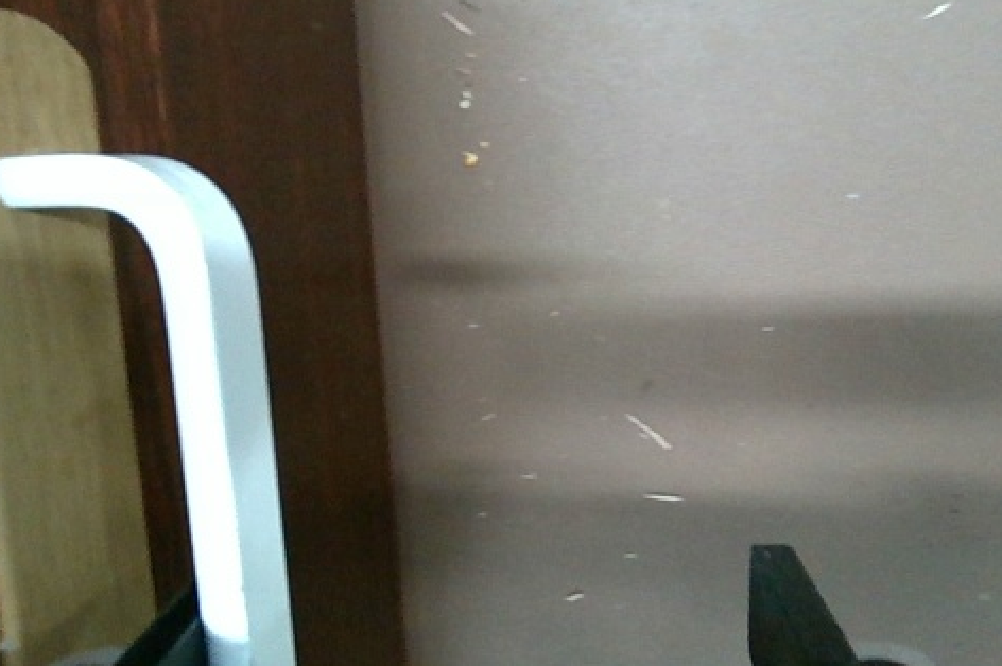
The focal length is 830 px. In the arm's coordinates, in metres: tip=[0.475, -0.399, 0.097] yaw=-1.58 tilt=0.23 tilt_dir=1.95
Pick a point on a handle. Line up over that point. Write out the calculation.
Handle: at (219, 452)
Spot straight below the gripper: (593, 406)
Offset right in the image ≈ -0.028 m
Offset up in the image ≈ 0.044 m, ignoring height (the point only appears below the landing spot because of the viewpoint)
Image right, in the arm's axes = (cos(yaw), sin(yaw)) = (cos(-1.58), sin(-1.58)) = (-0.009, -1.000)
Image up, in the arm's axes = (-sin(yaw), cos(yaw)) = (1.000, -0.009)
Move = offset right × image right + offset up × image up = -0.028 × (-0.009, -1.000) + 0.044 × (1.000, -0.009) = (0.044, 0.028) m
New position = tip + move = (0.475, -0.399) + (0.044, 0.028) = (0.519, -0.371) m
Length of the move = √(0.044² + 0.028²) = 0.052 m
Lined up before the move (within 0.02 m)? 0.052 ≥ 0.02, so no
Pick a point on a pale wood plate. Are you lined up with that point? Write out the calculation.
Pale wood plate: at (22, 365)
Spot straight below the gripper: (593, 406)
Offset right in the image ≈ -0.063 m
Offset up in the image ≈ 0.054 m
Image right, in the arm's axes = (cos(yaw), sin(yaw)) = (cos(-1.58), sin(-1.58)) = (-0.009, -1.000)
Image up, in the arm's axes = (-sin(yaw), cos(yaw)) = (1.000, -0.009)
Move = offset right × image right + offset up × image up = -0.063 × (-0.009, -1.000) + 0.054 × (1.000, -0.009) = (0.055, 0.063) m
New position = tip + move = (0.475, -0.399) + (0.055, 0.063) = (0.530, -0.336) m
Length of the move = √(0.055² + 0.063²) = 0.084 m
Lined up (within 0.02 m)? 0.084 ≥ 0.02, so no
